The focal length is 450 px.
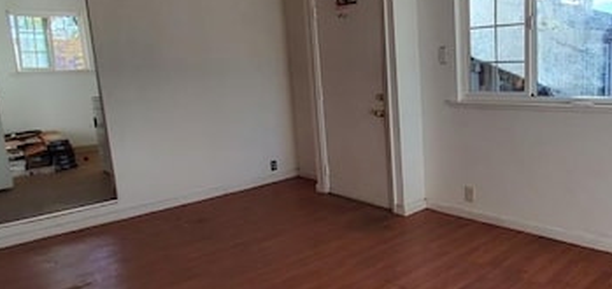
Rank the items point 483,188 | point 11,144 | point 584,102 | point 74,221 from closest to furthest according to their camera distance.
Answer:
point 584,102
point 483,188
point 74,221
point 11,144

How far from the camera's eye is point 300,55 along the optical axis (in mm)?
4853

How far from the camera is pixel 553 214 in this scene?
2803 millimetres

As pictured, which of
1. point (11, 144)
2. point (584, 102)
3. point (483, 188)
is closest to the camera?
point (584, 102)

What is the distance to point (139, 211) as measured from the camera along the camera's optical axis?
14.5ft

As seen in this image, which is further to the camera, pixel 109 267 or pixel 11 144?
pixel 11 144

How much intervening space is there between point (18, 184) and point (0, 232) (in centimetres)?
202

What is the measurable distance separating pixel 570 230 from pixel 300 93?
10.2 ft

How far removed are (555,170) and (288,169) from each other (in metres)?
3.05

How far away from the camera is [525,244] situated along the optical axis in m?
2.80

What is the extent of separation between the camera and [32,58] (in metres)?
7.03

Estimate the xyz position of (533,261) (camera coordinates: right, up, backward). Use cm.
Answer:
(140, -72, -256)

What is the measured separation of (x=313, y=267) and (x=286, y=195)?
1.65 metres

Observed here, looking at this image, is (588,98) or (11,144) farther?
(11,144)

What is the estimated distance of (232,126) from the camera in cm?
479

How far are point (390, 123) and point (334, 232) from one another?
0.95 meters

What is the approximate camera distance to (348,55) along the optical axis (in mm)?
3883

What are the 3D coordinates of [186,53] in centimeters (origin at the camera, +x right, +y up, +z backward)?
(-106, 87, -445)

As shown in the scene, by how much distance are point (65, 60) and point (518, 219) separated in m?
6.70

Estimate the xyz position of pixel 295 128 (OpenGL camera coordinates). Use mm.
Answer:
(-74, 187, -5166)

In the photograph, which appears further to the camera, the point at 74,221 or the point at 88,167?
the point at 88,167

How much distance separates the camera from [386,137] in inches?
143

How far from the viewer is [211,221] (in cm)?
399
